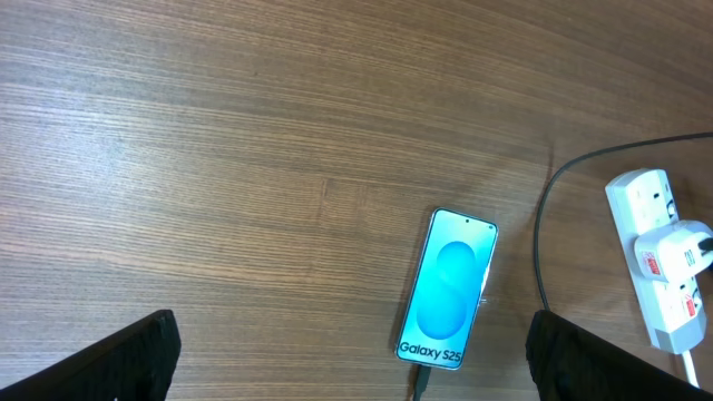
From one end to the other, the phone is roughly 145 millimetres.
